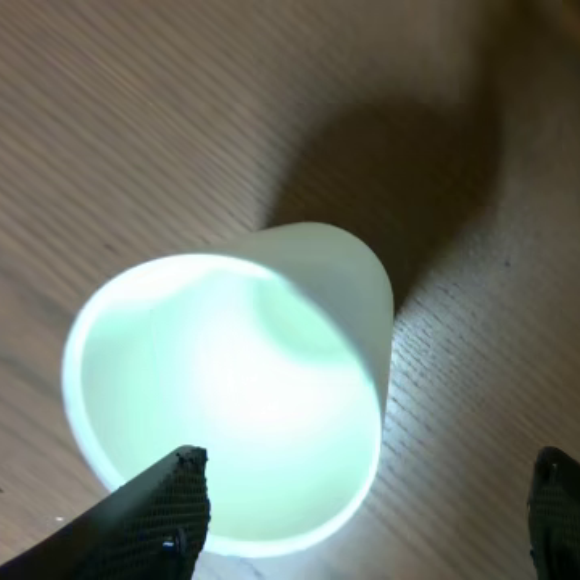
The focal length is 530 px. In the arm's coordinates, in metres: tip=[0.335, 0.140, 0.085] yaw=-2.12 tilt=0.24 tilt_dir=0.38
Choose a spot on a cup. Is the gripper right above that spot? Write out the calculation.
Cup: at (229, 343)
Where the gripper would land: (409, 303)
Gap right in the image: about -0.060 m
Gap up in the image: about -0.012 m
Image right, in the arm's axes = (cos(yaw), sin(yaw)) = (cos(-2.12), sin(-2.12)) = (-0.522, -0.853)
Image up, in the arm's axes = (-sin(yaw), cos(yaw)) = (0.853, -0.522)
Move = gap right * image right + gap up * image up = -0.060 * (-0.522, -0.853) + (-0.012) * (0.853, -0.522) = (0.021, 0.057) m
Target = tip + move = (0.335, 0.140) + (0.021, 0.057) = (0.356, 0.197) m
Distance to move = sqrt(0.021^2 + 0.057^2) = 0.061 m
Lined up (within 0.02 m)? 0.061 >= 0.02, so no
